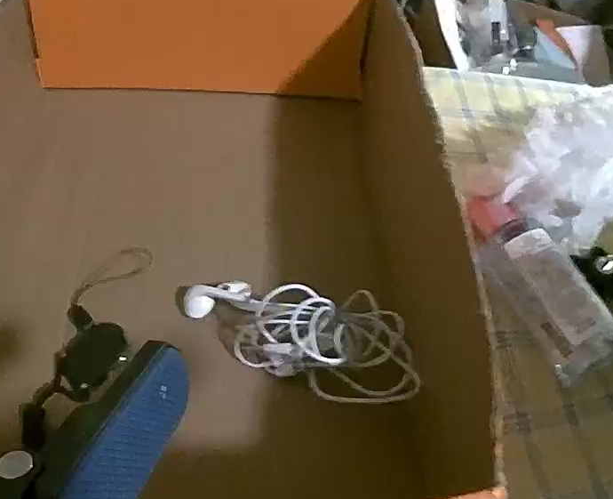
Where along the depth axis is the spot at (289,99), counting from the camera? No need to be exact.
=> approx. 37 cm
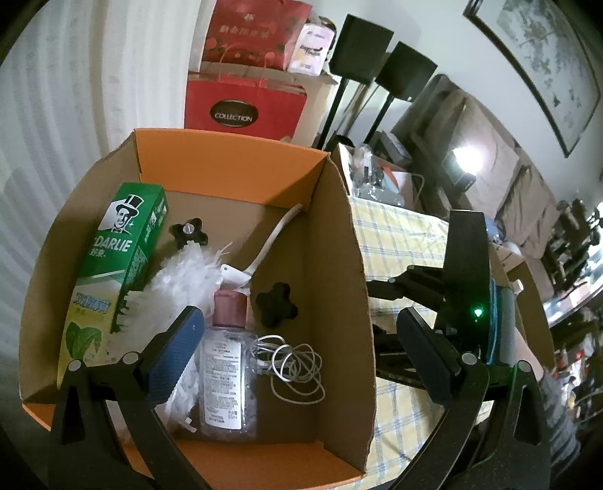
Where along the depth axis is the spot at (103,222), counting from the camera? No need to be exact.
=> approx. 17 cm
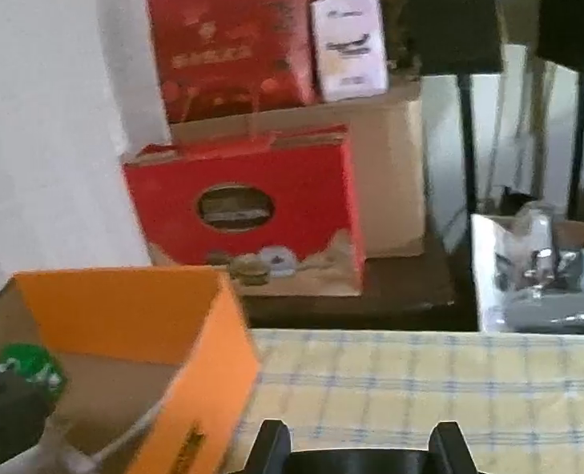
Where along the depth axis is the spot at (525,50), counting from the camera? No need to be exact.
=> approx. 90 cm
